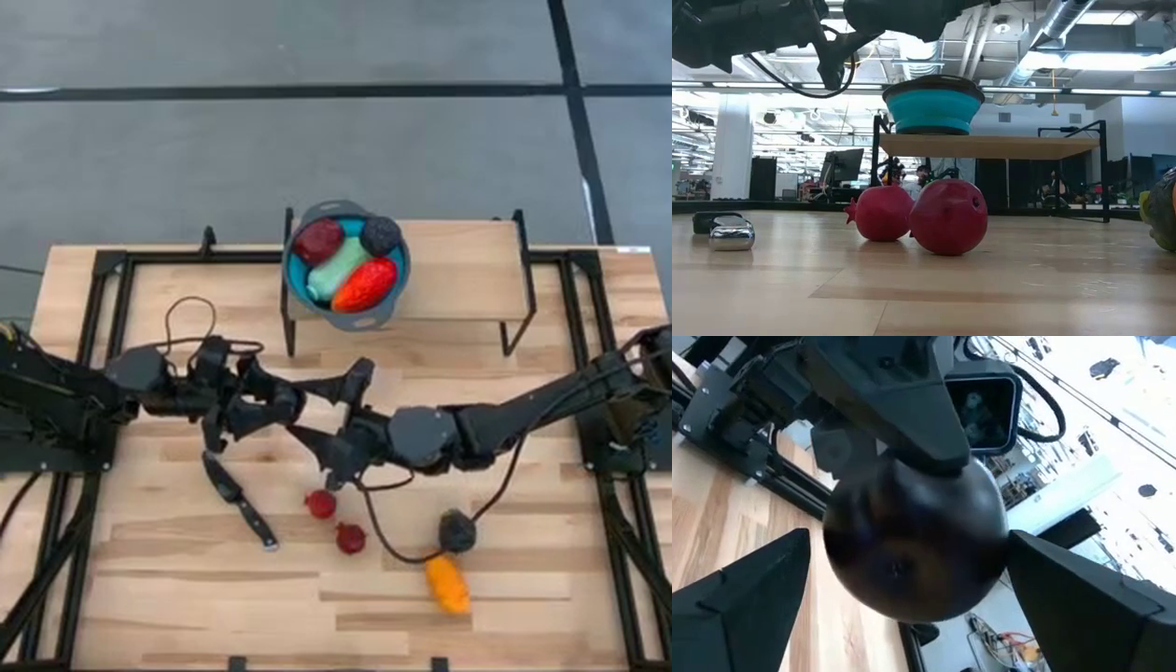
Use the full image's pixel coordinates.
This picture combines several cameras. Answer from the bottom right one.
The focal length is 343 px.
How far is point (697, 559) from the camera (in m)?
0.342
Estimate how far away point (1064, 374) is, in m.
4.576
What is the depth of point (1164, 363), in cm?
415.3
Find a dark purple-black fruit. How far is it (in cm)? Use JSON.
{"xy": [914, 541], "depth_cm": 9.2}
